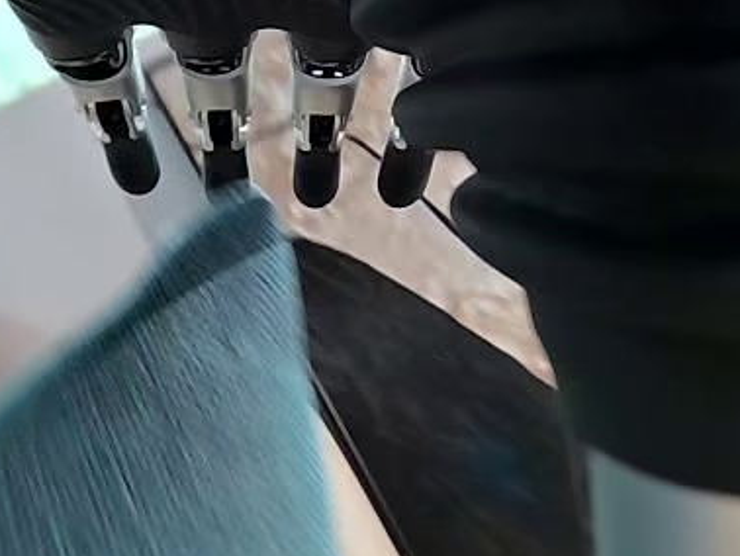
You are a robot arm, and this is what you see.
Operator: Tell me the distance between point x=613, y=18 and point x=596, y=482. Measure in meters.
Robot: 0.051
Operator: Tell me the distance between point x=347, y=34 and point x=333, y=100. Measure in meters.
Robot: 0.047
Operator: Tell me the distance between point x=551, y=357 and point x=580, y=421. Measure in meters.
Robot: 0.008
